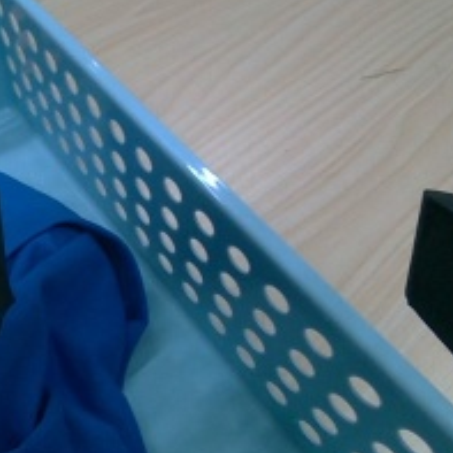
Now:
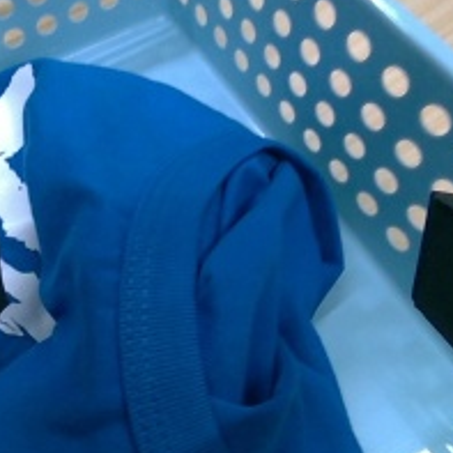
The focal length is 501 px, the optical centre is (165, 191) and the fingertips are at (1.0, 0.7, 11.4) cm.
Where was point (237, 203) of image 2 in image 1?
[21, 274]
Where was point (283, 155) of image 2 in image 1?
[83, 227]
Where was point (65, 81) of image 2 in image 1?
out of view
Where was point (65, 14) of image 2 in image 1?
out of view
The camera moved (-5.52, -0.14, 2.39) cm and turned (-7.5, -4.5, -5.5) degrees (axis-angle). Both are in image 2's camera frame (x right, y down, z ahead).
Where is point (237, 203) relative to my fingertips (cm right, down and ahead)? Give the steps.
Same point in image 1: (21, 274)
Lens distortion: small
Without the rotation = (21, 274) rotated by (7.5, 4.5, 5.5) degrees = (60, 195)
Disparity in x = 60 − 237 = -177 px
Pixels from centre = 60 − 165 = -105 px
Depth = (focal length × move right − pixels from centre × move ahead) ÷ disparity = (501 × (-5.52) − (-105) × 2.39) ÷ (-177) = (-2765.52 − (-250.95)) ÷ (-177) = -2514.57 ÷ (-177) = 14.2 cm
Right of the camera = (x − centre x) × depth ÷ focal length = (237 − 165) × 14.2 ÷ 501 = 2.0 cm
Down from the camera = (y − centre y) × depth ÷ focal length = (203 − 191) × 14.2 ÷ 501 = 0.3 cm
From the fingertips = (right, down, depth) − fingertips = (2.0, 0.3, 14.2) − (1.0, 0.7, 11.4) = (1.0, -0.4, 2.8) cm
Would the fingertips close on that exact spot? no
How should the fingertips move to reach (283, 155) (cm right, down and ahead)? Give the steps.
Same point in image 1: (83, 227)
Lens distortion: small
Without the rotation = (83, 227) rotated by (7.5, 4.5, 5.5) degrees = (123, 155)
Disparity in x = 123 − 283 = -160 px
Pixels from centre = 123 − 165 = -42 px
Depth = (focal length × move right − pixels from centre × move ahead) ÷ disparity = (501 × (-5.52) − (-42) × 2.39) ÷ (-160) = (-2765.52 − (-100.38)) ÷ (-160) = -2665.14 ÷ (-160) = 16.7 cm
Right of the camera = (x − centre x) × depth ÷ focal length = (283 − 165) × 16.7 ÷ 501 = 3.9 cm
Down from the camera = (y − centre y) × depth ÷ focal length = (155 − 191) × 16.7 ÷ 501 = -1.2 cm
From the fingertips = (right, down, depth) − fingertips = (3.9, -1.2, 16.7) − (1.0, 0.7, 11.4) = (2.9, -1.9, 5.3) cm
Would the fingertips close on that exact spot? no
